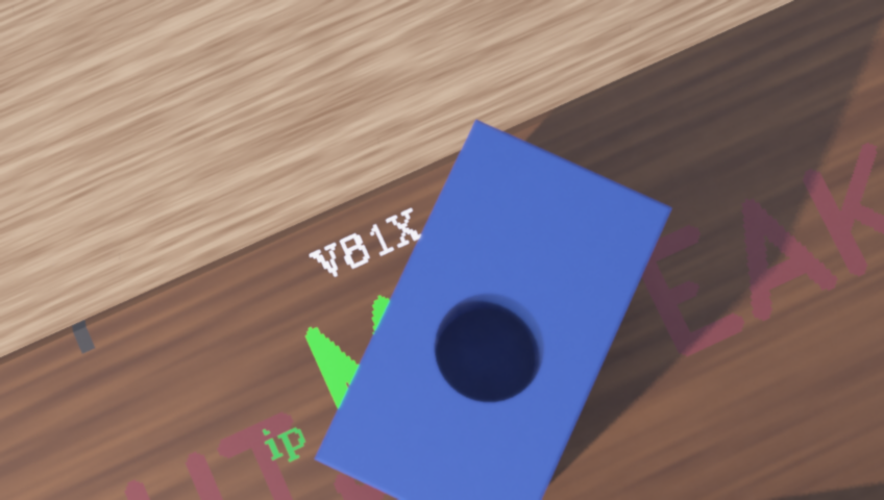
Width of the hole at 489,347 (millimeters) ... 18
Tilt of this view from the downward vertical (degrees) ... 9
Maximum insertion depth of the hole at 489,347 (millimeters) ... 23
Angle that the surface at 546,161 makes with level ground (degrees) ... 0
